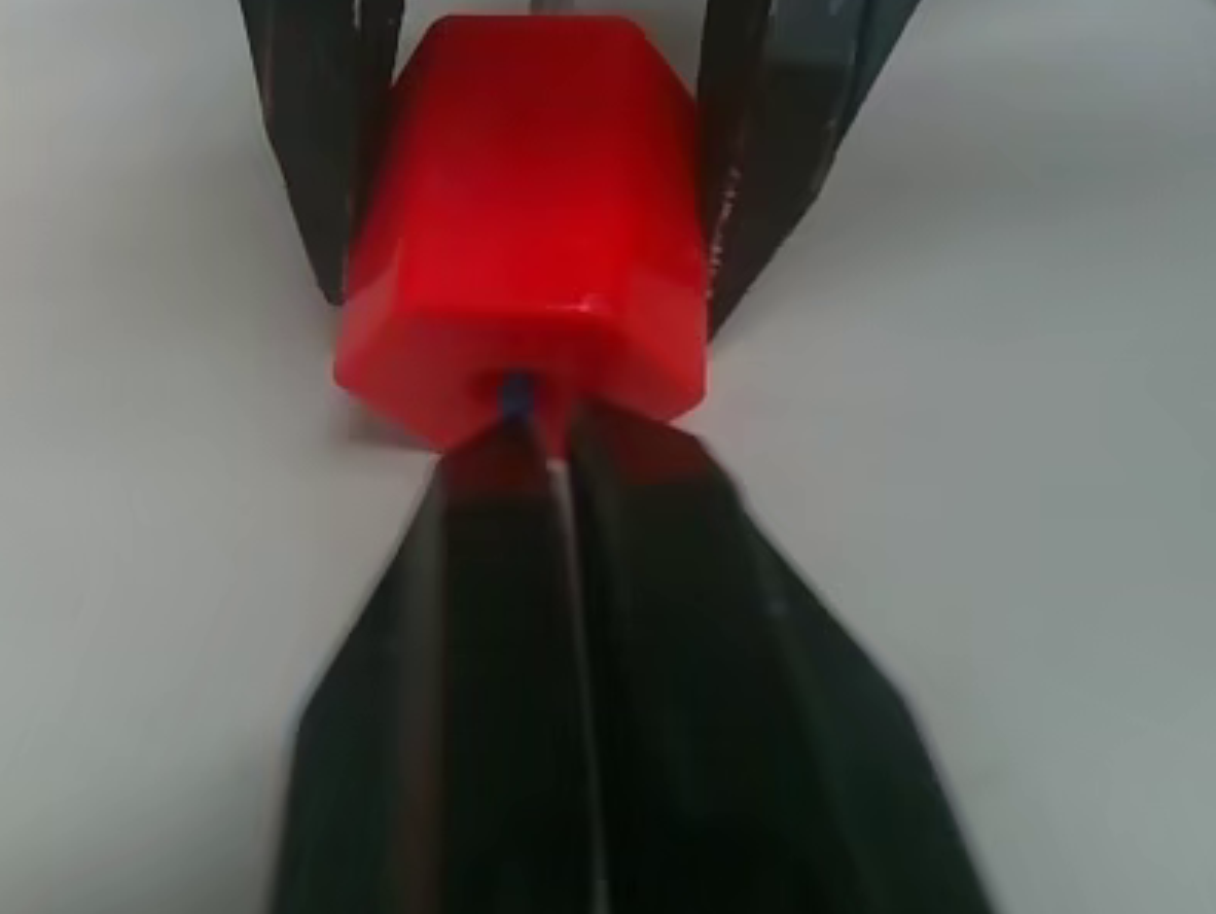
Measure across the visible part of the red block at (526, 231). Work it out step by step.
True size ≈ 2.9 cm
Opposite edges: (363, 227), (705, 236)
Apparent size = √((705 - 363)² + (236 - 227)²) = 342 px
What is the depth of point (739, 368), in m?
0.113
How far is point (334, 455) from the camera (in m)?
0.113
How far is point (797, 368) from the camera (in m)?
0.113
